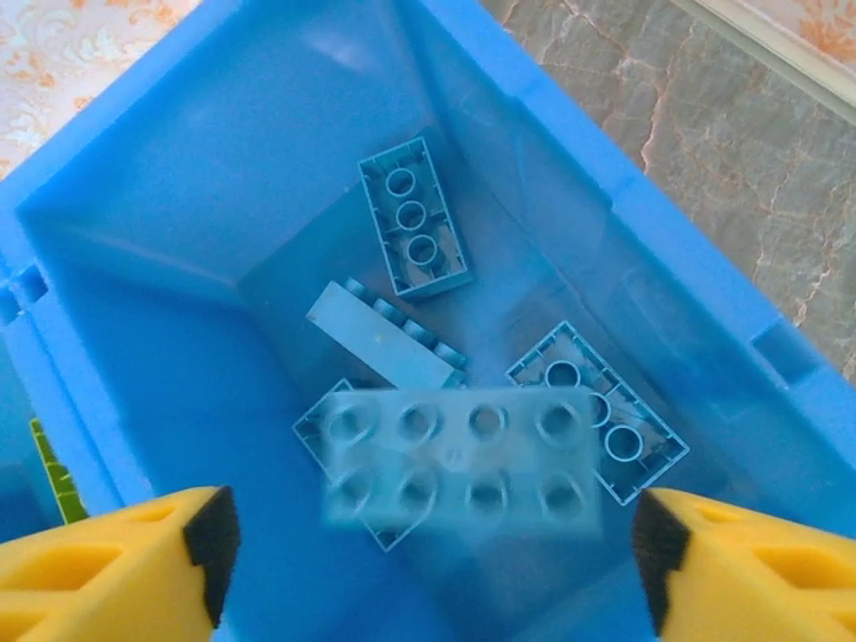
Tearing strips off a print of this image starting at its bottom, which of the blue lego near (639, 447) or the light blue brick near (361, 321) is torn away first?
Answer: The blue lego
Calling sorted(objects, key=lambda o: o.y) on pixel coordinates with y pointing down, which is last, the blue lego near (639, 447) or the light blue brick near (361, 321)?
Answer: The blue lego
Suppose the blue lego near (639, 447) was the goal and the gripper had been traveling to the left as the camera sees it. Has it stopped short or overshot?
Answer: Overshot
With the camera turned upside down around its lens axis, which side of the light blue brick near (361, 321) would the blue lego near (639, 447) be on, left or right?
Answer: Left
